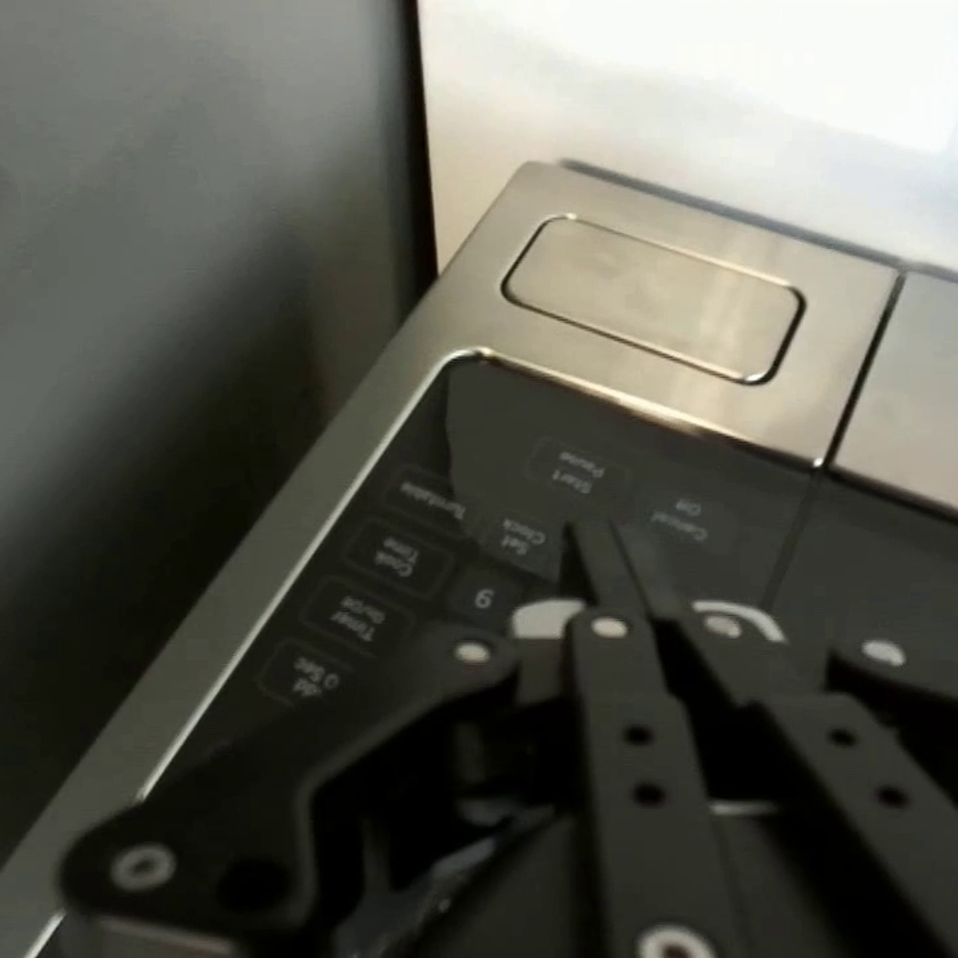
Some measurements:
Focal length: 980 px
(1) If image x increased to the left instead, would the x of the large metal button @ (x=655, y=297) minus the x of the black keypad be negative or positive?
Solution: Negative.
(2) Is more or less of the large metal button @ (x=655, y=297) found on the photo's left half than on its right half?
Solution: Less.
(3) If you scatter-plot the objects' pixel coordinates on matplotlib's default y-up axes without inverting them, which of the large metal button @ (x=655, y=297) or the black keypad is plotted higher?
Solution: The black keypad.
